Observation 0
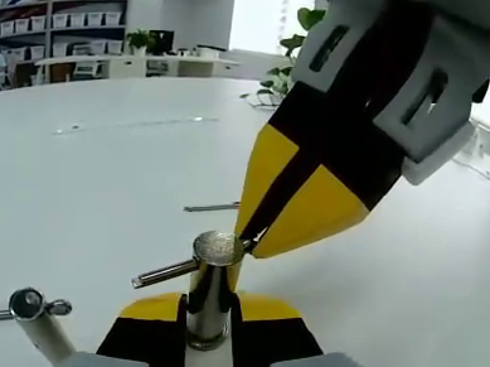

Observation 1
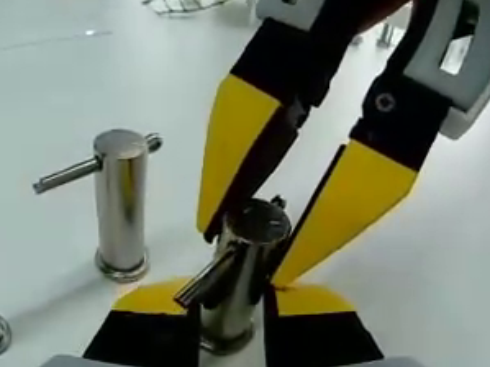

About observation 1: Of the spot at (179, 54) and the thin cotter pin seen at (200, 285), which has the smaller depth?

Measured from the camera, the closer of the spot at (179, 54) and the thin cotter pin seen at (200, 285) is the thin cotter pin seen at (200, 285).

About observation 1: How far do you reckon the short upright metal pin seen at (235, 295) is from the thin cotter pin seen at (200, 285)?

Measured in 3D, the distance from the short upright metal pin seen at (235, 295) to the thin cotter pin seen at (200, 285) is 1.8 cm.

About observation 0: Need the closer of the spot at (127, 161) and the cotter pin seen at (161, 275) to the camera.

Between the spot at (127, 161) and the cotter pin seen at (161, 275), the lens is nearest to the cotter pin seen at (161, 275).

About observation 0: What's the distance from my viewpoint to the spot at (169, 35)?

The camera is separated from the spot at (169, 35) by 326.5 cm.

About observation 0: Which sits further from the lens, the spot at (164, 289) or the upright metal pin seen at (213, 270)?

As for the upright metal pin seen at (213, 270) and the spot at (164, 289), the farther away is the spot at (164, 289).

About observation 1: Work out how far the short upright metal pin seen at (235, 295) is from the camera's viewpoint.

The short upright metal pin seen at (235, 295) is at a depth of 11.0 cm.

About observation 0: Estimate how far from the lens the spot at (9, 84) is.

The camera is separated from the spot at (9, 84) by 275.1 cm.

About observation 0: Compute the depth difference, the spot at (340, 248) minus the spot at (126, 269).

How much farther the spot at (340, 248) is than the spot at (126, 269) from the camera: 6.2 cm.

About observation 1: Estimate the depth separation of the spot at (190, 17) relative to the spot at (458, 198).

Seen from the camera, the spot at (190, 17) lies further off than the spot at (458, 198) by about 37.8 cm.

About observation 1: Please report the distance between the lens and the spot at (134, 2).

The scene depth at the spot at (134, 2) is 69.0 cm.

